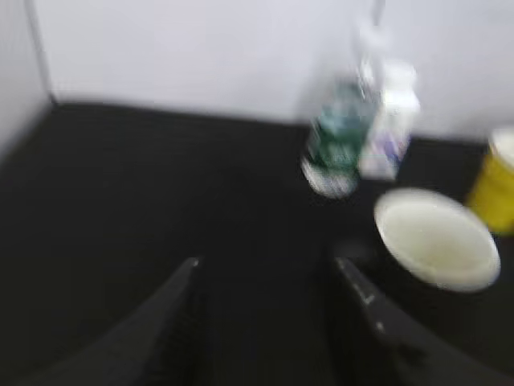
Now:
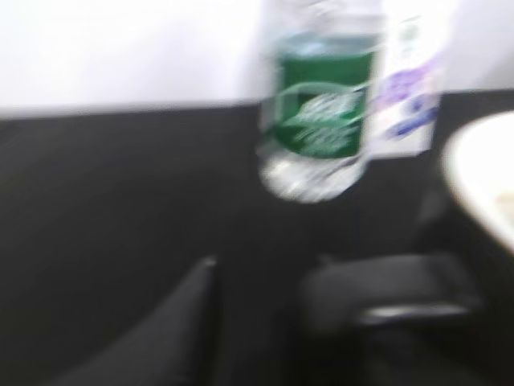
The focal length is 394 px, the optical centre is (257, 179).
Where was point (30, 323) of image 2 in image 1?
[203, 221]
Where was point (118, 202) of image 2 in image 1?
[229, 173]
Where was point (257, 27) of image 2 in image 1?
[314, 78]
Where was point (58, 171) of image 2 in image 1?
[196, 149]
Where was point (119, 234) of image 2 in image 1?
[232, 190]
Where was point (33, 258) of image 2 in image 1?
[197, 194]
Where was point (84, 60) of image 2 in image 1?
[209, 80]
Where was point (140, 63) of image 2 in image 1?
[240, 86]
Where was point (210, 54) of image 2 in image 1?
[282, 88]
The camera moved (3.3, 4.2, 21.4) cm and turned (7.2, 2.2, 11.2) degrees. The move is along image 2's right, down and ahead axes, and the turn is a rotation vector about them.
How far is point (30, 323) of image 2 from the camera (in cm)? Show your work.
Same point in image 1: (203, 221)
Lens distortion: small
Corrected for the turn = (203, 221) rotated by (-7.2, -2.2, -11.2) degrees = (201, 284)
Shift in x = 201 − 30 = 171 px
Pixels from centre = 201 − 257 = -56 px
Depth = (focal length × move right − pixels from centre × move ahead) / shift = (394 × 3.3 − (-56) × 21.4) / 171 = (1300.2 − (-1198.4)) / 171 = 2498.6 / 171 = 14.6 cm
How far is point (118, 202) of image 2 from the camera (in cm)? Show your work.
Same point in image 1: (229, 173)
Lens distortion: small
Corrected for the turn = (229, 173) rotated by (-7.2, -2.2, -11.2) degrees = (218, 230)
Shift in x = 218 − 118 = 100 px
Pixels from centre = 218 − 257 = -39 px
Depth = (focal length × move right − pixels from centre × move ahead) / shift = (394 × 3.3 − (-39) × 21.4) / 100 = (1300.2 − (-834.6)) / 100 = 2134.8 / 100 = 21.3 cm
